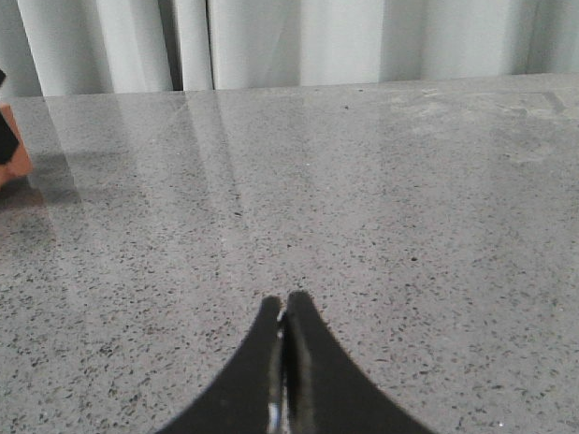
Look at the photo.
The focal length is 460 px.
Is point <354, 150> less than 81 centimetres from the camera?
=> yes
Is point <288, 241> at less than 23 centimetres from the camera?
=> no
Point <108, 361> from point <427, 247>, distance? Don't use digits.
=> eighteen centimetres
